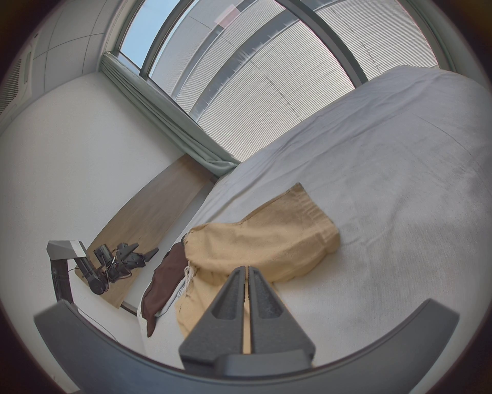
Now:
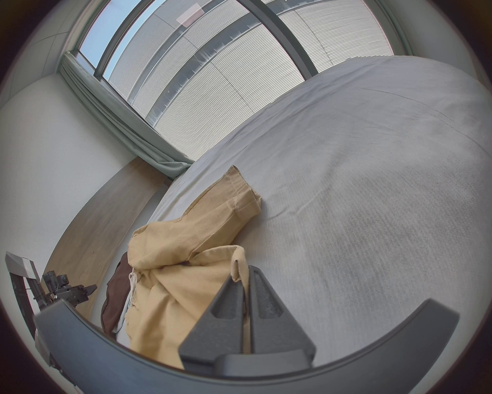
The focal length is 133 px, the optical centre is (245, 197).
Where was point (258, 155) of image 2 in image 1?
[324, 175]
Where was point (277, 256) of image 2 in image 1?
[350, 275]
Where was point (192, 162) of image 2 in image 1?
[239, 163]
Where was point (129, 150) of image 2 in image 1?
[178, 147]
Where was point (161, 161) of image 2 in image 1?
[209, 160]
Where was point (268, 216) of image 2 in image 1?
[343, 242]
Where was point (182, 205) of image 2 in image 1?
[239, 209]
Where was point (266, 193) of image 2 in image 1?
[339, 220]
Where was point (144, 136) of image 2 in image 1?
[193, 135]
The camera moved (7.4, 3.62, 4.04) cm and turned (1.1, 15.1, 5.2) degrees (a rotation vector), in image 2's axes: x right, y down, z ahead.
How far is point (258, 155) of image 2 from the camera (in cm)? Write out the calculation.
In image 1: (324, 175)
Lens distortion: too large to triangulate
Estimated depth ≈ 29.3 cm
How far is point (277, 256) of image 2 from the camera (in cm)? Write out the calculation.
In image 1: (350, 275)
Lens distortion: too large to triangulate
Estimated depth ≈ 11.2 cm
